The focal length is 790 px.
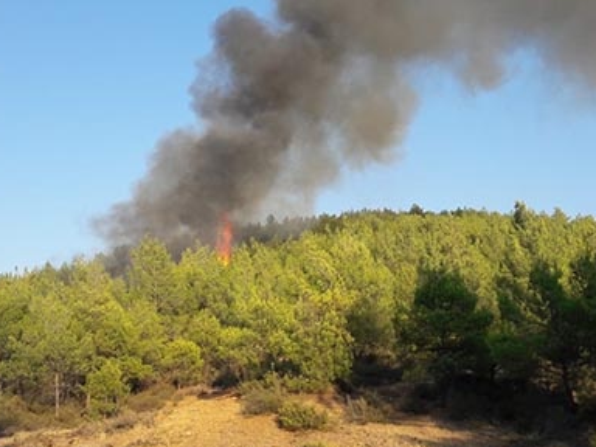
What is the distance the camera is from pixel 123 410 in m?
38.2

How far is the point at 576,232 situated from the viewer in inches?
2170

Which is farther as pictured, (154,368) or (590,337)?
(154,368)

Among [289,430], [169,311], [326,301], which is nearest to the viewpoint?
[289,430]

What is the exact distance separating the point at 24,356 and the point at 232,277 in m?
14.4

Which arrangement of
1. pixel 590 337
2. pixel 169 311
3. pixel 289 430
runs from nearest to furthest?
1. pixel 590 337
2. pixel 289 430
3. pixel 169 311

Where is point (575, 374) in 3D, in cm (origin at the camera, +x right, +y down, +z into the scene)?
(948, 518, 2709)

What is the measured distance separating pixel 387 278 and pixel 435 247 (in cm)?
1618

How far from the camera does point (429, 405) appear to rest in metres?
33.5

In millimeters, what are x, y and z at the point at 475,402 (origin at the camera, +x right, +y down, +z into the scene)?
(7143, 7216, 31723)

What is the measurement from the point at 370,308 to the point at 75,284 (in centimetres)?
3123

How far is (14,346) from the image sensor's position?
4388 cm

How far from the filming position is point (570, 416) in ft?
88.0

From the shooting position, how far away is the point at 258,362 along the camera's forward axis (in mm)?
38185

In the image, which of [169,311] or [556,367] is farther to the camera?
[169,311]

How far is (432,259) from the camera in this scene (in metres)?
47.2

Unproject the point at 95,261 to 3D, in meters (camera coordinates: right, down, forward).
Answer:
(-17.01, 3.20, 65.54)

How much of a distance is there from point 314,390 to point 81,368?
46.4 ft

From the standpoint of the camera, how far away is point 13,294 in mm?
53172

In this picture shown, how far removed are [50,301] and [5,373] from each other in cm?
716

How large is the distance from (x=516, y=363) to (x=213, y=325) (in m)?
21.6

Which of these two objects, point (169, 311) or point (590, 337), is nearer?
point (590, 337)

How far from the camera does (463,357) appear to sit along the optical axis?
3153 centimetres
